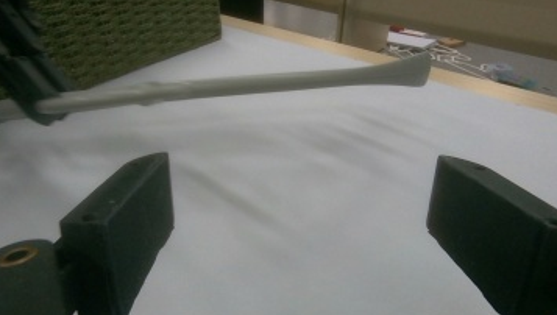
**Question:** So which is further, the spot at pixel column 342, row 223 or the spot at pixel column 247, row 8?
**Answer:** Probably the spot at pixel column 247, row 8.

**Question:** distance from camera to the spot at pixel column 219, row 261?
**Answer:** The spot at pixel column 219, row 261 sits about 21.7 cm away.

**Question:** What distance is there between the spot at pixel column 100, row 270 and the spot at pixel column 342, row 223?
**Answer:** My estimate is 19.4 cm.

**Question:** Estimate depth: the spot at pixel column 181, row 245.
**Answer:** About 22.6 cm from the camera.

